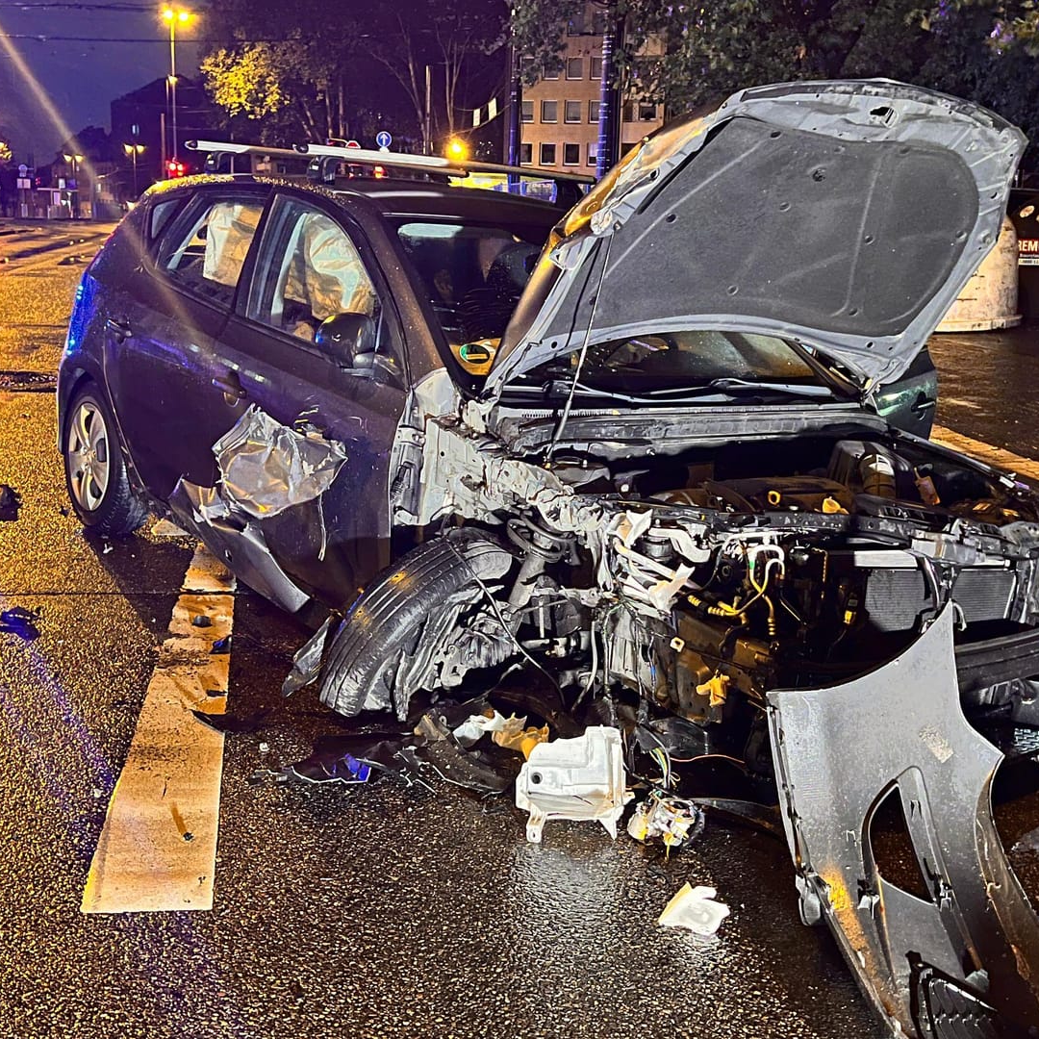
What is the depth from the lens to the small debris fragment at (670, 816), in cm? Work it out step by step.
Opposite edges: (634, 805), (703, 829)
Physical span across the line of sight: about 19.9 cm
Span in the image = sqrt((703 - 634)^2 + (829 - 805)^2) = 73 px
Focal length: about 1340 px
Depth = focal length * physical span / span in the image = 1340 * 19.9 / 73 = 365.3 cm
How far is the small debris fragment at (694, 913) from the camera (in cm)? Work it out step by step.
Opposite edges: (661, 914), (730, 913)
Physical span across the line of sight: about 17.2 cm
Span in the image = sqrt((730 - 661)^2 + (914 - 913)^2) = 69 px
Depth = focal length * physical span / span in the image = 1340 * 17.2 / 69 = 334.0 cm
